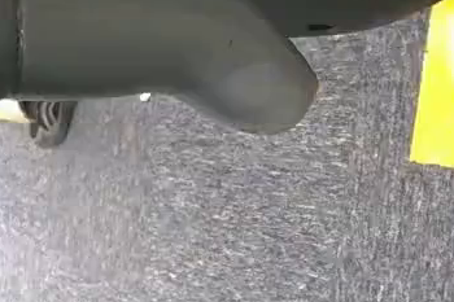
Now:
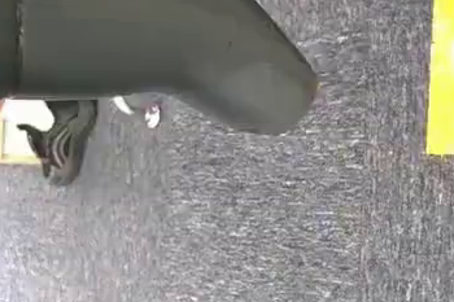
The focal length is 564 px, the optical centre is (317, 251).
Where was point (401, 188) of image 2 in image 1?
[382, 191]
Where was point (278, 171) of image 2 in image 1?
[264, 160]
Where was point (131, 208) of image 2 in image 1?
[117, 178]
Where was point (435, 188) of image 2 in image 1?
[414, 195]
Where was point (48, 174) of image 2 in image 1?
[35, 134]
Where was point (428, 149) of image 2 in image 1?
[412, 156]
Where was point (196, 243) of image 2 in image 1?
[179, 221]
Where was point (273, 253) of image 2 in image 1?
[253, 240]
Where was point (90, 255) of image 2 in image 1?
[72, 221]
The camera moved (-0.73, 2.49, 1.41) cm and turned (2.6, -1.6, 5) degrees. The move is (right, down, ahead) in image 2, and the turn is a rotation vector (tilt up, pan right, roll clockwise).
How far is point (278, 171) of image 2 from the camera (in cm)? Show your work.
Match in image 1: (264, 160)
Lens distortion: small
Corrected for the turn = (264, 160) rotated by (-2.6, 1.6, -5) degrees = (274, 190)
Parallax in y = 190 - 171 = 19 px
Pixels from centre = 190 - 251 = -61 px
Depth = (focal length * move down - pixels from centre * move ahead) / parallax = (564 * 2.49 - (-61) * 1.41) / 19 = (1404.36 - (-86.01)) / 19 = 1490.37 / 19 = 78.4 cm
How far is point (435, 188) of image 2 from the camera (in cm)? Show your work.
Match in image 1: (414, 195)
Lens distortion: small
Corrected for the turn = (414, 195) rotated by (-2.6, 1.6, -5) degrees = (426, 212)
Parallax in y = 212 - 188 = 24 px
Pixels from centre = 212 - 251 = -39 px
Depth = (focal length * move down - pixels from centre * move ahead) / parallax = (564 * 2.49 - (-39) * 1.41) / 24 = (1404.36 - (-54.99)) / 24 = 1459.35 / 24 = 60.8 cm
